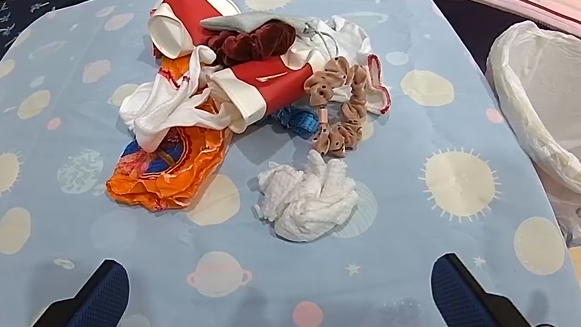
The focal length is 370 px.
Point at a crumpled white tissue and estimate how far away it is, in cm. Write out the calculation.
Pixel: (310, 202)
Edge pixels: (295, 167), (320, 237)
Size in the image = sqrt((320 - 295)**2 + (237 - 167)**2) = 74 px
Physical size ~ 5.3 cm
Distance from the camera = focal length * physical size / size in the image = 370 * 5.3 / 74 = 26.5 cm
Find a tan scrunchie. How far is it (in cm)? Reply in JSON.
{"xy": [340, 109], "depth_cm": 30.4}
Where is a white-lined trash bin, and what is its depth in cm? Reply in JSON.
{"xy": [578, 133], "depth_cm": 40.8}
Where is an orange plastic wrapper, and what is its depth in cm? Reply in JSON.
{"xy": [165, 175], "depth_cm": 27.5}
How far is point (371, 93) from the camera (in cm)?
30.8
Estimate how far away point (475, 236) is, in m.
0.242
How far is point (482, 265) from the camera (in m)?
0.228
